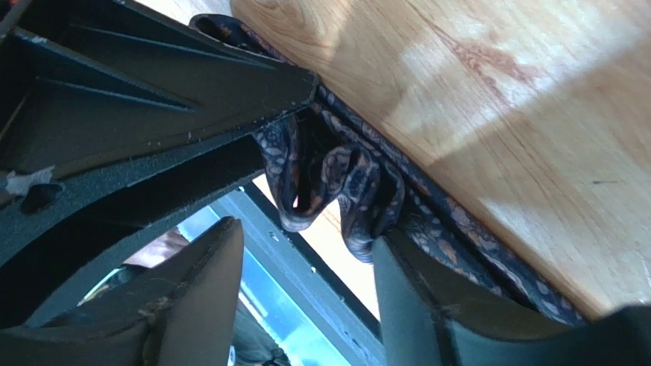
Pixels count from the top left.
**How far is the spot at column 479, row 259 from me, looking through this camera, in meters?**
0.139 meters

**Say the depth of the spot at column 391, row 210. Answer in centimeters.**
14.5 centimeters

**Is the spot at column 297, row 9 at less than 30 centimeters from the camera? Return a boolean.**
True

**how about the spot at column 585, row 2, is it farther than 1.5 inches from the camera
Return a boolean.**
True

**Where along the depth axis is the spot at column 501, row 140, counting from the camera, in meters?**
0.108 meters

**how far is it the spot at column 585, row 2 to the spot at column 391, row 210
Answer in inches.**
3.2 inches

